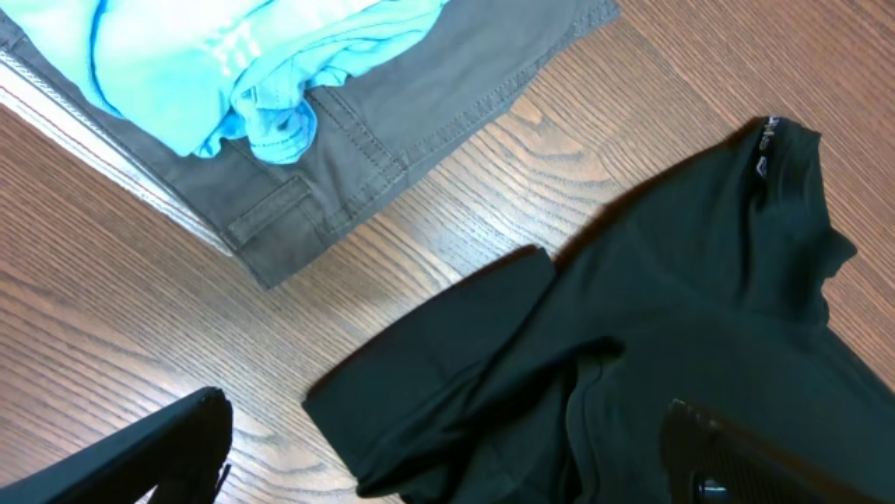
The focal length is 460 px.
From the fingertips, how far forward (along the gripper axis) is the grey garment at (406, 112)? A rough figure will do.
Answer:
Approx. 17 cm
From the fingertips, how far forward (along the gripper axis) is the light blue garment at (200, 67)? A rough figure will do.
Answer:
Approx. 15 cm
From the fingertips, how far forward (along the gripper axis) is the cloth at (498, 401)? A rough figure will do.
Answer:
Approx. 17 cm
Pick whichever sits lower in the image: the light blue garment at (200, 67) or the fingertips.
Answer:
The fingertips
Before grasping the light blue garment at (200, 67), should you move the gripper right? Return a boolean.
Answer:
False
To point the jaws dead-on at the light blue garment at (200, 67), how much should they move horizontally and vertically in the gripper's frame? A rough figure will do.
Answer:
11 cm left and 6 cm up
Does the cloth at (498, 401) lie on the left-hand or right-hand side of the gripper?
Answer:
Right
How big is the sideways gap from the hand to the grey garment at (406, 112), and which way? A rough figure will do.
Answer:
2 cm left
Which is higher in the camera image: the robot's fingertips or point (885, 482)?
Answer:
The robot's fingertips
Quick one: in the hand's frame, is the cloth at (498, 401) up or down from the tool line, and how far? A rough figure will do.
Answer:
16 cm down
